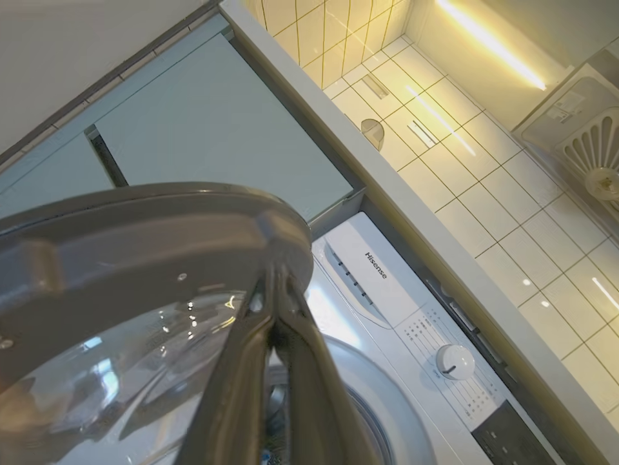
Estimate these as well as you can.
(1) What is the true 3D distance from the surface at (53, 137) to the surface at (465, 420)? Roughly is fine. Reply in plain English.
Solution: The vector from the surface at (53, 137) to the surface at (465, 420) has a length of 39 inches.
(2) Give me the range from the camera to the surface at (201, 125). Roughly is fine. Reply in plain English.
Solution: In camera coordinates, the surface at (201, 125) has a depth of 26 inches.
(3) So how much further back is the surface at (53, 137) than the surface at (474, 445), then? Roughly is fine. Reply in plain English.
Solution: Seen from the camera, the surface at (53, 137) lies further off than the surface at (474, 445) by about 7 inches.
(4) I'm trying to figure out how much farther back the surface at (200, 152) is than the surface at (465, 420). Any idea? Roughly is fine. Reply in plain English.
Solution: Compared with the surface at (465, 420), the surface at (200, 152) is farther from the lens by 5 inches.
(5) Please determine how far apart the surface at (474, 445) and the surface at (200, 152) are. Roughly is fine. Reply in plain English.
Solution: The surface at (474, 445) and the surface at (200, 152) are 27 inches apart.
(6) The surface at (201, 125) from the surface at (138, 38), distance? Roughly is fine. Reply in plain English.
Solution: In the real scene, the surface at (201, 125) and the surface at (138, 38) are separated by 13 inches, point to point.
(7) In this picture, how far from the camera is the surface at (138, 38)? Roughly is fine. Reply in plain English.
Solution: Measured from the camera, the surface at (138, 38) is 28 inches away.
